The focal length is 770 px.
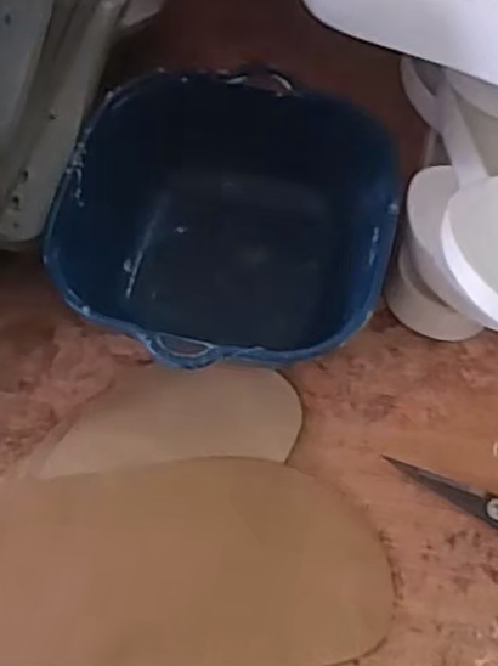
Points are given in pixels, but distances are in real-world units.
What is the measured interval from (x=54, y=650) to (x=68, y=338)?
0.18 meters

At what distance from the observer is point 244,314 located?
48.9cm

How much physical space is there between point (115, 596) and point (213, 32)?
441 millimetres

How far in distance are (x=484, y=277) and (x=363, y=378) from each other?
0.12 meters

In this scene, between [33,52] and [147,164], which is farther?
[147,164]

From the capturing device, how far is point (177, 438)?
447 millimetres

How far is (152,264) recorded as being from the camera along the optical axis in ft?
1.64

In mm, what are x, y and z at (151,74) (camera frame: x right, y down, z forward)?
(-60, -160, 487)

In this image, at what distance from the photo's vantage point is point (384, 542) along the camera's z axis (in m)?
0.43

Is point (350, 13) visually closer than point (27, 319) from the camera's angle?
Yes

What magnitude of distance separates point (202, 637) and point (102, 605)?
55 mm

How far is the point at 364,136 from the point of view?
0.48 meters

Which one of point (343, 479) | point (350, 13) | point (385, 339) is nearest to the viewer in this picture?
point (350, 13)

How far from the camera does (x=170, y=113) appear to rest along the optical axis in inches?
21.06

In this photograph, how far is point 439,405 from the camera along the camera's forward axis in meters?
0.47

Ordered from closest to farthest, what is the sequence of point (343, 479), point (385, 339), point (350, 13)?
point (350, 13) < point (343, 479) < point (385, 339)

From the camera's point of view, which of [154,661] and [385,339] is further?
[385,339]

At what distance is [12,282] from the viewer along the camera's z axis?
0.50 metres

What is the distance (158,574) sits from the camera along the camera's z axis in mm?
415

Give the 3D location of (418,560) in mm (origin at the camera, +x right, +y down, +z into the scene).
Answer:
(94, 127, 423)

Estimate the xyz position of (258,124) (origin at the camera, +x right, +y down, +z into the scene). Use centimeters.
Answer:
(0.7, -14.2, 53.4)

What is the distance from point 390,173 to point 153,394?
7.70 inches

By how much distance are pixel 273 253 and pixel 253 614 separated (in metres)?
0.23
